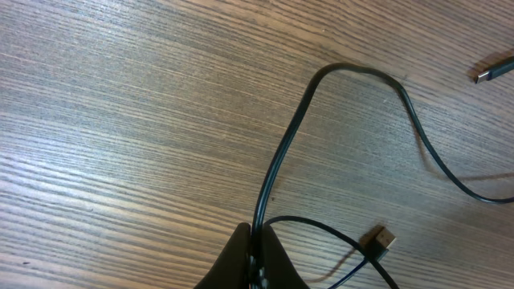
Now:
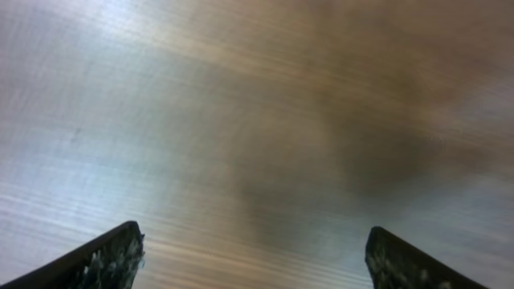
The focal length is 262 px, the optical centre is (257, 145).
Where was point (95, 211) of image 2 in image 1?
[25, 167]
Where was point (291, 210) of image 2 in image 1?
[243, 170]
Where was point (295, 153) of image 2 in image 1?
[247, 107]
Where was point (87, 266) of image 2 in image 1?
on the gripper
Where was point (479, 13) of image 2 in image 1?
out of view
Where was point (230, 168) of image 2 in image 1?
[176, 122]
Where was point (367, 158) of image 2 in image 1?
[324, 115]
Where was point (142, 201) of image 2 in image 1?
[79, 157]
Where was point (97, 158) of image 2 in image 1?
[21, 105]
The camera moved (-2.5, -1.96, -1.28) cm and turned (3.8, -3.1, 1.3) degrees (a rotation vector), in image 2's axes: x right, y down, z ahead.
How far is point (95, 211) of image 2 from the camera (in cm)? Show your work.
Match in image 1: (25, 167)
Lens distortion: small
Without the rotation = (25, 167) rotated by (-3.8, 3.1, -1.3) degrees = (48, 188)
Shift in x = 48 - 95 = -47 px
Pixels from centre = 48 - 257 = -209 px
Depth = (focal length · move right - pixels from centre · move ahead) / shift = (262 · (-2.5) - (-209) · (-1.28)) / (-47) = (-655 - 267.52) / (-47) = -922.52 / (-47) = 19.6 cm
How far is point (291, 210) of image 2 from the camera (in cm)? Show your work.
Match in image 1: (243, 170)
Lens distortion: small
Without the rotation = (243, 170) rotated by (-3.8, 3.1, -1.3) degrees = (258, 188)
Shift in x = 258 - 291 = -33 px
Pixels from centre = 258 - 257 = 1 px
Depth = (focal length · move right - pixels from centre · move ahead) / shift = (262 · (-2.5) - 1 · (-1.28)) / (-33) = (-655 - (-1.28)) / (-33) = -653.72 / (-33) = 19.8 cm
